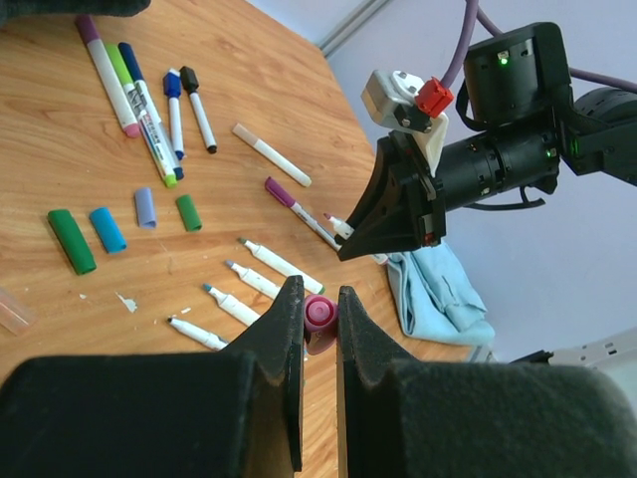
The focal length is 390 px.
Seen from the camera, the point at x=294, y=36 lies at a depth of 77 cm.
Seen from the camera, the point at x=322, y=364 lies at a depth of 37 cm.
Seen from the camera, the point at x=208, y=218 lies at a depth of 35 cm.
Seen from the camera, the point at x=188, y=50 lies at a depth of 45 cm.
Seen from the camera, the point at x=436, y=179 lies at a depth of 31 cm.
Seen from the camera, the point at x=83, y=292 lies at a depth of 23 cm.
